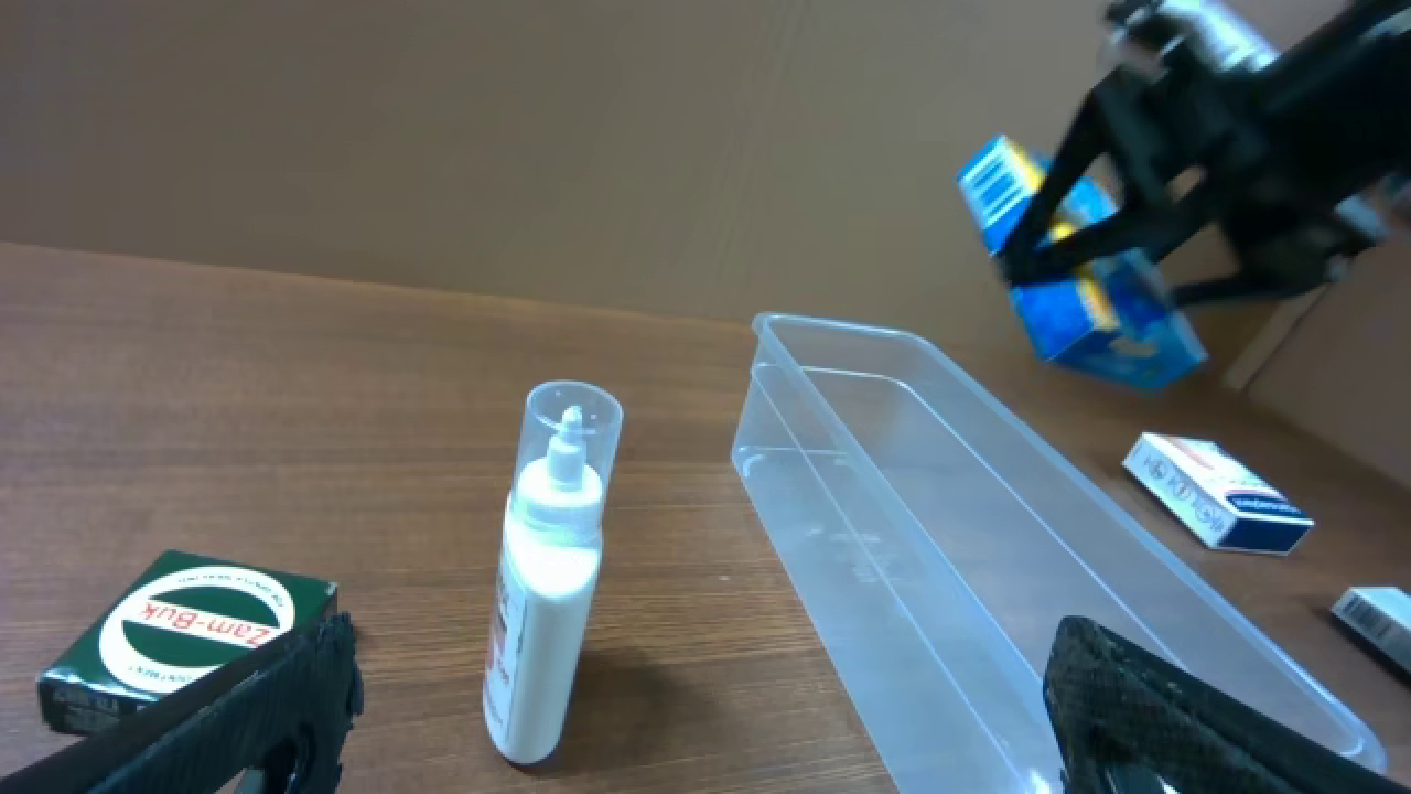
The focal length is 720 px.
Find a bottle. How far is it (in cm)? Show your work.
Pixel: (552, 543)
Edges: (499, 565), (595, 580)
Apparent size = √((595 − 499)² + (580 − 565)²) = 97 px
Real size ≈ 3.0 cm
Distance from the camera = focal length × real size ÷ apparent size = 720 × 3.0 ÷ 97 = 22.3 cm
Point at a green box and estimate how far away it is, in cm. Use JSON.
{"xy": [203, 607], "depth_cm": 25.3}
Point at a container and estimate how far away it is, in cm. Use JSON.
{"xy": [949, 473], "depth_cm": 45.0}
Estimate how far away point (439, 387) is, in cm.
46.2
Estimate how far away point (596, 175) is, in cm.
57.2
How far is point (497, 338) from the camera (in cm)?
53.7
